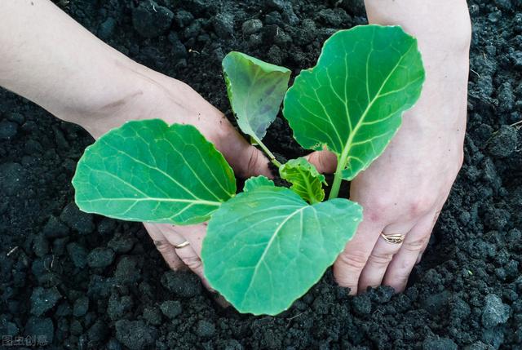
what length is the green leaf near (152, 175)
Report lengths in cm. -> About 11.6 centimeters
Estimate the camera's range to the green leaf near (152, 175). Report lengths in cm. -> About 64.3 centimeters
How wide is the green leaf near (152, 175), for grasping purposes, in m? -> About 0.074 meters
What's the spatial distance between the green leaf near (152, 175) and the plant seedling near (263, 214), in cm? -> About 9.3 centimeters
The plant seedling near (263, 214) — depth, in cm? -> About 60.8 centimeters
